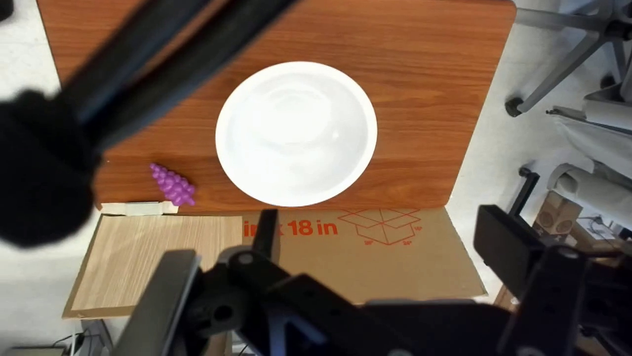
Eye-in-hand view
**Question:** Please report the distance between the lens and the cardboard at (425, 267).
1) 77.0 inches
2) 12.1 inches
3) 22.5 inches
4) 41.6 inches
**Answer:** 3

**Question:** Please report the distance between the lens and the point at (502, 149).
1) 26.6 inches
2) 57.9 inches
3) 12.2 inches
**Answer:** 2

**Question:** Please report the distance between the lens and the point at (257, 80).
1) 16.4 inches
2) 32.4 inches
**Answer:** 1

